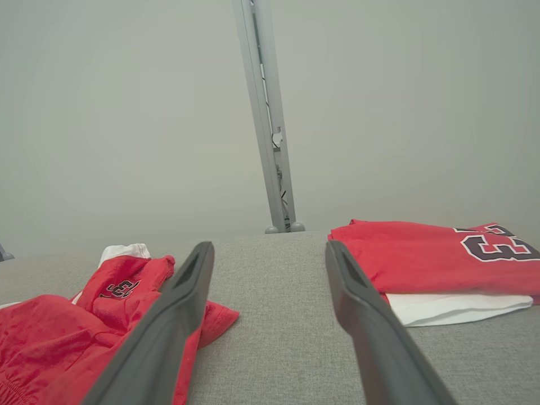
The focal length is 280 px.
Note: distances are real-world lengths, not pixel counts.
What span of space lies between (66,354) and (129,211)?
2.111 feet

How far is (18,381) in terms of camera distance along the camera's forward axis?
20.9cm

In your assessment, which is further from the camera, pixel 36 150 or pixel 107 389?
pixel 36 150

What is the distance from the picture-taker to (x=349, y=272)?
0.088m

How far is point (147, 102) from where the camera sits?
0.690 meters

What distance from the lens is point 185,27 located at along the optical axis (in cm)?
62.5

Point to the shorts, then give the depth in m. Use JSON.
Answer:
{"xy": [63, 332], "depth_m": 0.240}

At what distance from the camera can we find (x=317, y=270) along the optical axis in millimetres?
337

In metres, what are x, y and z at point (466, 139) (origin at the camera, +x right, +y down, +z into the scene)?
(0.452, -0.144, 0.647)

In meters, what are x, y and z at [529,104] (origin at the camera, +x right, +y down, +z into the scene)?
(0.563, -0.213, 0.604)

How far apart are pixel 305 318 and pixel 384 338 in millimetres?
212

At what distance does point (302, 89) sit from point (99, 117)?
0.519 meters

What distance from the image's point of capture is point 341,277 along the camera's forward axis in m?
0.085

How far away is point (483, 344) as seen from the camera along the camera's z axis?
0.696 feet

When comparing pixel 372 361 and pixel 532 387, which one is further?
pixel 532 387

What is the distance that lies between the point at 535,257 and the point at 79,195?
39.09 inches

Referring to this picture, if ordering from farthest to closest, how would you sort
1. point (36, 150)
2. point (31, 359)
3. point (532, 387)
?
point (36, 150)
point (31, 359)
point (532, 387)

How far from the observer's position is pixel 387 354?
0.198ft
